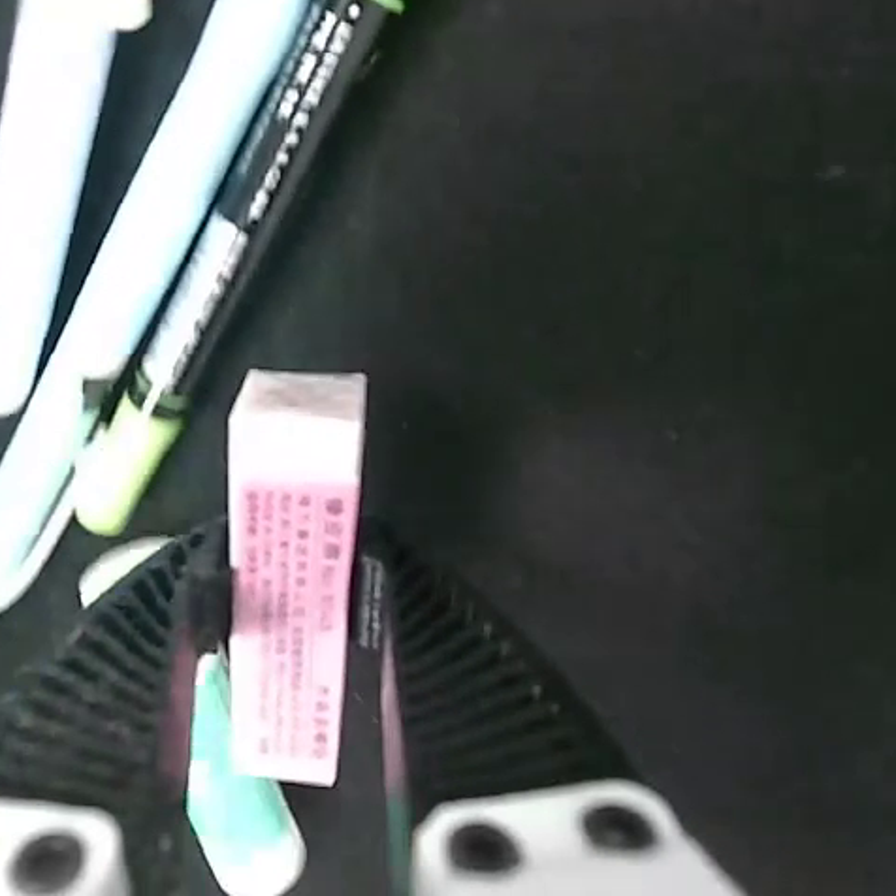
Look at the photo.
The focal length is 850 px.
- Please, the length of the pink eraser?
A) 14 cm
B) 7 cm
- B
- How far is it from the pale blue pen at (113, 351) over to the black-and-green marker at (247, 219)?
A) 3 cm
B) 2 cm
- A
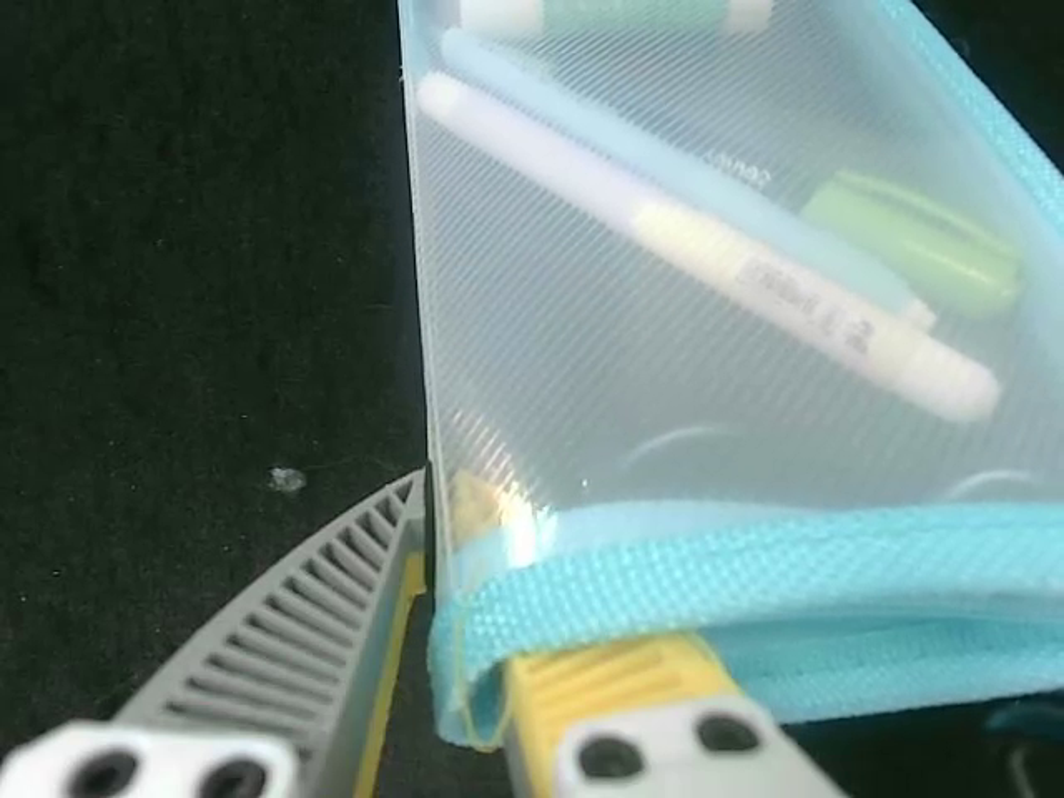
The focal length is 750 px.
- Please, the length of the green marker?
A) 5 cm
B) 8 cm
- A
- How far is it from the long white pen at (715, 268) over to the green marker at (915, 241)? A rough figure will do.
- 5 cm
